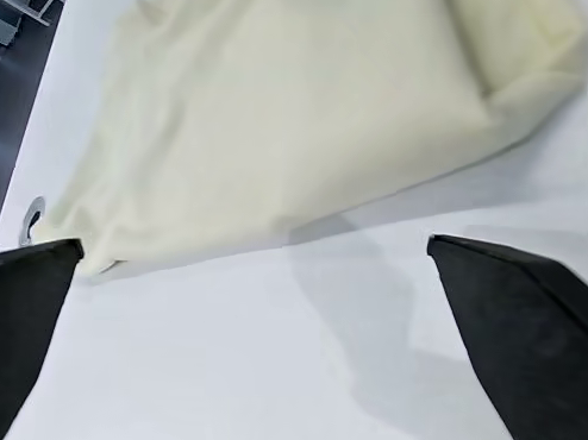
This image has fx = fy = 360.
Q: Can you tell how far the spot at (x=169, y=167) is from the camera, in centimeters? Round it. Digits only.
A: 25
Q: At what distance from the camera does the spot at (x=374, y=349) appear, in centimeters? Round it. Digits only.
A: 14
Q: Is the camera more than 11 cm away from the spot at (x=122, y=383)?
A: yes
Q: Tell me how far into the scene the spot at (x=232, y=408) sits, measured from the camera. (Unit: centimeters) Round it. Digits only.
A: 17
